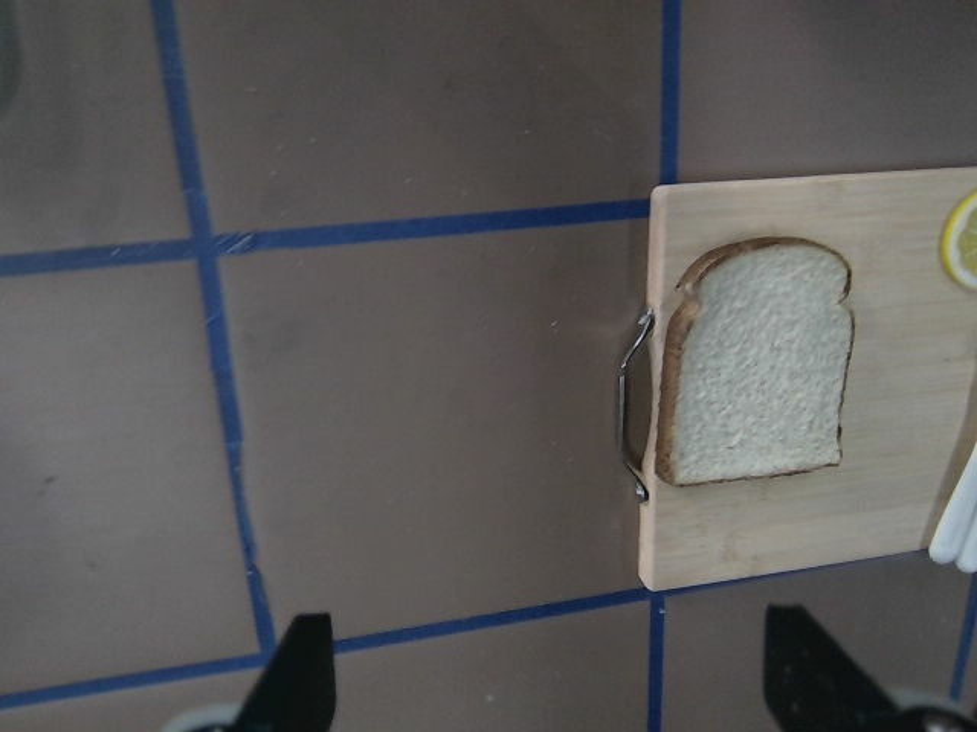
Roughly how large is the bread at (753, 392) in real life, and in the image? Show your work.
Real size ≈ 13.3 cm
Edges: (746, 476), (767, 238)
Apparent size = √((767 − 746)² + (476 − 238)²) = 239 px
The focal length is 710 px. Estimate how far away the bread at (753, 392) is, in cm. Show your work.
Depth = focal length × real size ÷ apparent size = 710 × 13.3 ÷ 239 = 39.5 cm
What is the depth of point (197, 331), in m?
0.35
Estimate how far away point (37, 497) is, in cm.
36.2
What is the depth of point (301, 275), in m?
0.35
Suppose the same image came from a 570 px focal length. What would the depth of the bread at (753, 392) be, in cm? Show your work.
Depth = focal length × real size ÷ apparent size = 570 × 13.3 ÷ 239 = 31.7 cm
